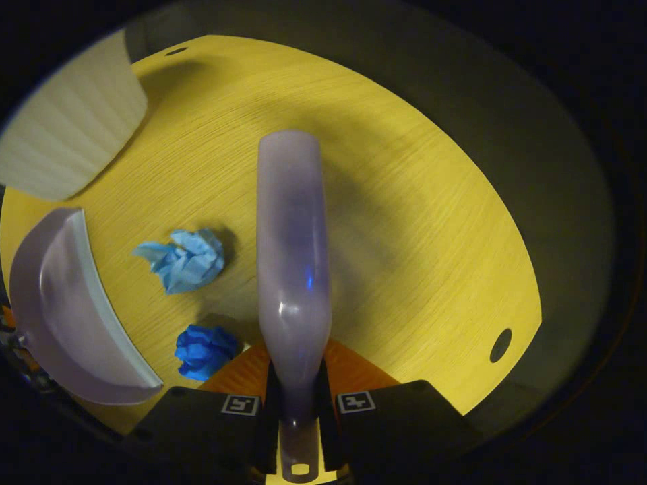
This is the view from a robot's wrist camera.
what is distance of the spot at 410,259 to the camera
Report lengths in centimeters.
17.6 cm
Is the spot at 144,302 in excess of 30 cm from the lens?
No
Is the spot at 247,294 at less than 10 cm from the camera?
No
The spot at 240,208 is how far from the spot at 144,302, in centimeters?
12.8 cm
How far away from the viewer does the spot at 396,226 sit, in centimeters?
17.7 cm
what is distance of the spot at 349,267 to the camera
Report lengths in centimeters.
16.5 cm
